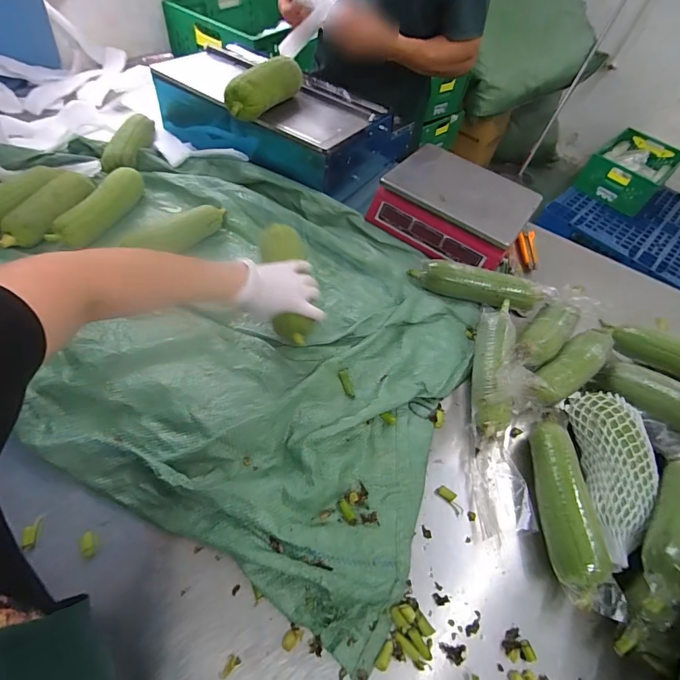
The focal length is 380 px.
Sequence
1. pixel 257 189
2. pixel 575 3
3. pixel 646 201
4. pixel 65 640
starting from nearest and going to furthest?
pixel 65 640 < pixel 257 189 < pixel 575 3 < pixel 646 201

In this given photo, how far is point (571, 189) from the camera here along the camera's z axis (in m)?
2.092

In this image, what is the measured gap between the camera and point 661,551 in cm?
42.4

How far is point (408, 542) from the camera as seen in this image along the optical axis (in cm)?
48.3

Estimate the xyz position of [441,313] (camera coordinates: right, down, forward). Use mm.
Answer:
(186, -49, 704)

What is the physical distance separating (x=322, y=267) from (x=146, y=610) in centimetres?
58.7

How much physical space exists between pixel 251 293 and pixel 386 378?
0.816 ft

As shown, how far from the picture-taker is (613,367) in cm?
63.0

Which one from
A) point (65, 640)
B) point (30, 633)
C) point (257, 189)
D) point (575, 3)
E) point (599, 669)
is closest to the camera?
point (30, 633)

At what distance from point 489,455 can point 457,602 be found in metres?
0.187

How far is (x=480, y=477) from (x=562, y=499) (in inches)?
3.94

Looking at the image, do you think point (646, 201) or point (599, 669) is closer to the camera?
point (599, 669)

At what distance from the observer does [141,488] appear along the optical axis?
1.582 feet

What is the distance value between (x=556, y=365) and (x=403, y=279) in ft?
0.983

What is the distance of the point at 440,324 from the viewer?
0.694 m

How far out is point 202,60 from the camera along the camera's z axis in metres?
0.952

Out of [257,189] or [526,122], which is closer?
[257,189]

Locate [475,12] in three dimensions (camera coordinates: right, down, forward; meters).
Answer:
(0.302, -0.727, 0.852)

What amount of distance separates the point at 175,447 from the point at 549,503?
498 millimetres

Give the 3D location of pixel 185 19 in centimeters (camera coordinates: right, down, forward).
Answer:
(-50.4, -104.5, 125.0)

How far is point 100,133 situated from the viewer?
3.095 feet

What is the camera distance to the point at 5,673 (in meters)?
0.192

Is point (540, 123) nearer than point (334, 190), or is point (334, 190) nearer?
point (334, 190)
